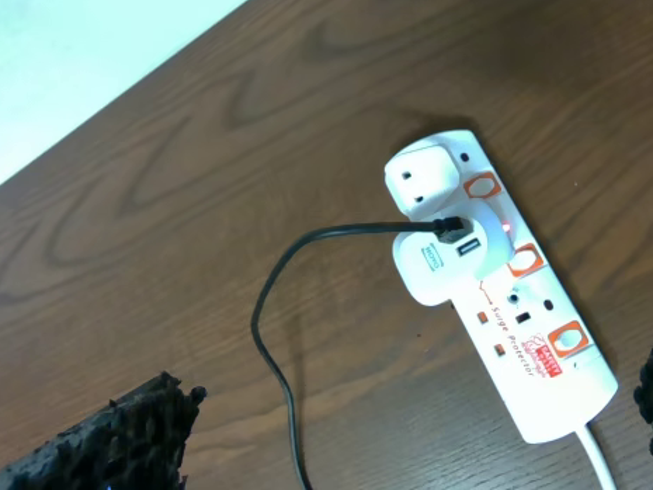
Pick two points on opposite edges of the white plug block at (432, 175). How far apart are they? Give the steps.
True size ≈ 4.6 cm
Endpoints: (392, 195), (454, 165)
Apparent size = sqrt((454 - 392)^2 + (195 - 165)^2) = 69 px
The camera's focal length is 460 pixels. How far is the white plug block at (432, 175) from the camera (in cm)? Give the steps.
Distance from the camera = focal length * true size / apparent size = 460 * 4.6 / 69 = 30.7 cm
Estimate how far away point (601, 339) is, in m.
0.29
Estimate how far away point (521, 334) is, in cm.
28.1
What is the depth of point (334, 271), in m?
0.35
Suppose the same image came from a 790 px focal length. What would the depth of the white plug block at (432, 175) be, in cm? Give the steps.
Distance from the camera = focal length * true size / apparent size = 790 * 4.6 / 69 = 52.7 cm
